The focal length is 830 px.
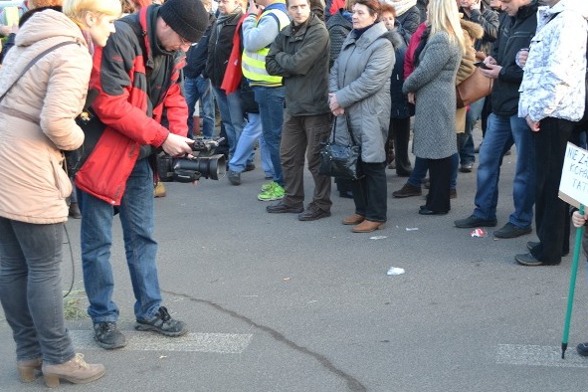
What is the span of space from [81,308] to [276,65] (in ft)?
10.1

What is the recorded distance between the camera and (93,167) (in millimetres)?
4514

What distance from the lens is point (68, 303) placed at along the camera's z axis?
5.75m

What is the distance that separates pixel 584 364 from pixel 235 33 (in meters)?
5.69

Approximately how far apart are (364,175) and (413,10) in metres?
2.90

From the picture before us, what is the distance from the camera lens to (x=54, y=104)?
3983mm

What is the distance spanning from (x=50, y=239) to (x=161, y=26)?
1310mm

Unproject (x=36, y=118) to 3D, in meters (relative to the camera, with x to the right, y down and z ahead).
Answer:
(-1.26, -0.38, 4.09)

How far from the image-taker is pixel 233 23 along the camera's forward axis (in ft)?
30.0

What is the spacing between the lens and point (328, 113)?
7762mm

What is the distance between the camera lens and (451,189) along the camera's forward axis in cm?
827

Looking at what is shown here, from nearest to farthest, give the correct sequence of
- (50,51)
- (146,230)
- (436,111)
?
(50,51)
(146,230)
(436,111)

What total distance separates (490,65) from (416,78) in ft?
2.29

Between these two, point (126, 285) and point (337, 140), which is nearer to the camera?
point (126, 285)

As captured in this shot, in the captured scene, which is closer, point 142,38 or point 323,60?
point 142,38

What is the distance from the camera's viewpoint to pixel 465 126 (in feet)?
28.4

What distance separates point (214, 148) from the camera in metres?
4.99

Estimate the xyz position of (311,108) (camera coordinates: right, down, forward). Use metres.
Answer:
(0.17, -0.81, 7.67)

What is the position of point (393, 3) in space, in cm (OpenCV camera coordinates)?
(114, -221, 941)

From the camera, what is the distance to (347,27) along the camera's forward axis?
27.3 ft

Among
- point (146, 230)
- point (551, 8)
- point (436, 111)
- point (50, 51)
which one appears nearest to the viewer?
point (50, 51)

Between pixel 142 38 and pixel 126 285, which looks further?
pixel 126 285

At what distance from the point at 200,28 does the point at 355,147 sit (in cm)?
293
